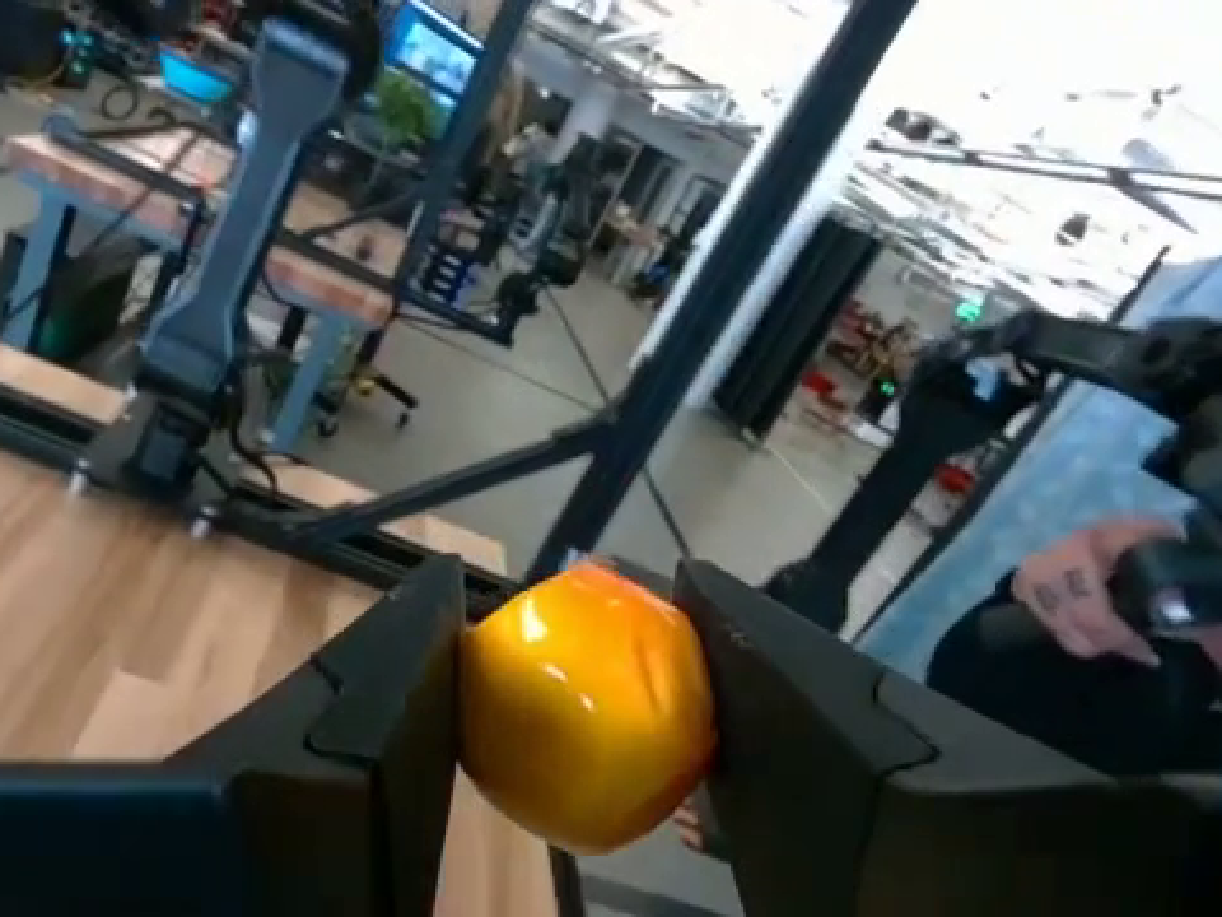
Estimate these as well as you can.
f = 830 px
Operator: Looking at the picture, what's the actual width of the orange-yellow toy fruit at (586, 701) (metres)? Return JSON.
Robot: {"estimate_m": 0.030}
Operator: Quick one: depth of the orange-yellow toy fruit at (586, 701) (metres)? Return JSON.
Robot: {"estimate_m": 0.088}
